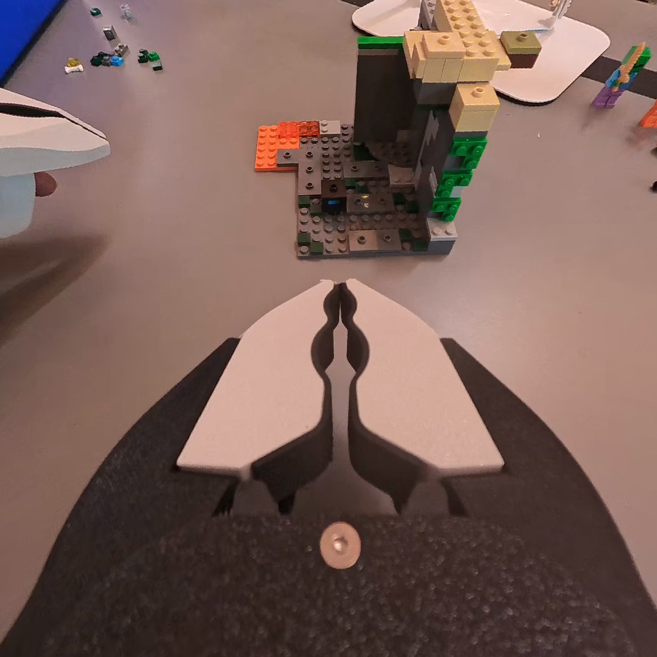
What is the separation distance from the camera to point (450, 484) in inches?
2.48

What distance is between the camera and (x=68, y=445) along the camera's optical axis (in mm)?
171

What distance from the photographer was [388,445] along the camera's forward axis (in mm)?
69

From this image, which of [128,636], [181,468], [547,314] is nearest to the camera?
[128,636]

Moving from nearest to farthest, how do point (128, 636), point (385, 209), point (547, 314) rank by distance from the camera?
1. point (128, 636)
2. point (547, 314)
3. point (385, 209)

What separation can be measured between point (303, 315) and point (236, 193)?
171mm

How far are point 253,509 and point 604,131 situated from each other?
36.3cm

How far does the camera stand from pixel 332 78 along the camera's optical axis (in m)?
0.295

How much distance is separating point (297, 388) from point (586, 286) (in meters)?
0.207

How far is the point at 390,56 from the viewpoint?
0.191 metres

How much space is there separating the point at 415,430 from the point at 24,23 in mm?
483

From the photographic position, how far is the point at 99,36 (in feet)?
1.080

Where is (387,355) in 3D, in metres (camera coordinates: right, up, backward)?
(0.016, -0.007, -0.090)

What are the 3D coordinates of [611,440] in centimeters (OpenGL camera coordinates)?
(13.8, -5.4, -16.5)

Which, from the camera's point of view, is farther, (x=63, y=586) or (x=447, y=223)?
(x=447, y=223)

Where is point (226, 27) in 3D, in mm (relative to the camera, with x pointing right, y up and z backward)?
(-104, 310, -334)

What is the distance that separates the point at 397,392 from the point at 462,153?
137 millimetres

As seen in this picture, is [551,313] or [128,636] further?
[551,313]

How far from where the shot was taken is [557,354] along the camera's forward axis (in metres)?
0.184

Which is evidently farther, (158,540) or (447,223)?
(447,223)

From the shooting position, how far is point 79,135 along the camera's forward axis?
0.540 ft

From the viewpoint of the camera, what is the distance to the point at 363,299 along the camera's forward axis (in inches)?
4.42

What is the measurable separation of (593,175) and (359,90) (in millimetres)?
184
